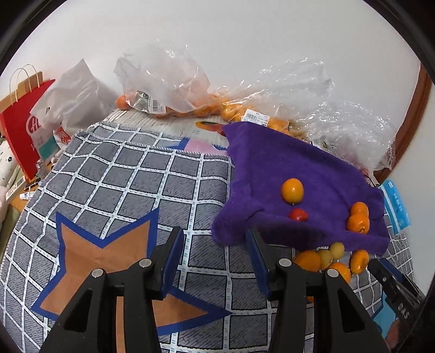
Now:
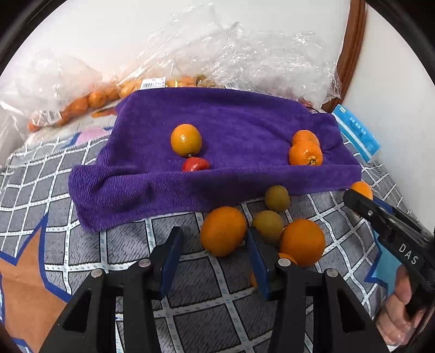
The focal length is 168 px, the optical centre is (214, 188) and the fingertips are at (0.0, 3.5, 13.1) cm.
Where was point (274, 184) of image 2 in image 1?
[338, 241]
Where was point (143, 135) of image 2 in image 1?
[257, 172]
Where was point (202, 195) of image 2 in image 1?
[301, 239]
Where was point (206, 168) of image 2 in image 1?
[306, 221]
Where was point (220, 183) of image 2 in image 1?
[312, 234]
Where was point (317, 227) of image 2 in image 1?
[350, 276]
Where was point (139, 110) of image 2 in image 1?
[253, 146]
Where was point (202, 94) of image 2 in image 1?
[296, 146]
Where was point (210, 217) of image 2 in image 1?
[302, 254]
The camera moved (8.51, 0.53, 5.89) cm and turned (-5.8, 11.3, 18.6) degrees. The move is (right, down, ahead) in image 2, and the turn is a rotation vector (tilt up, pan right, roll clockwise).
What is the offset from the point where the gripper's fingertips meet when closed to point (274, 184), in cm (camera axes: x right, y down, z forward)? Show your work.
In image 1: (338, 241)
Lens distortion: too large to triangulate
Estimated depth ≈ 14.5 cm
Right of the camera ≈ 5.4 cm
Down from the camera ≈ -0.4 cm
From the fingertips = (right, down, depth) − fingertips = (5.4, -0.4, 14.5) − (0.0, 3.5, 13.1) = (5.4, -3.9, 1.4) cm
Would closing now pinch that exact spot? no
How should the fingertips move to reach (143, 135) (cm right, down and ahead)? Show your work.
In image 1: (257, 172)
Lens distortion: too large to triangulate
Estimated depth ≈ 17.9 cm
Right of the camera ≈ -8.4 cm
Down from the camera ≈ -6.3 cm
From the fingertips = (right, down, depth) − fingertips = (-8.4, -6.3, 17.9) − (0.0, 3.5, 13.1) = (-8.4, -9.8, 4.8) cm
Would closing now pinch that exact spot? no
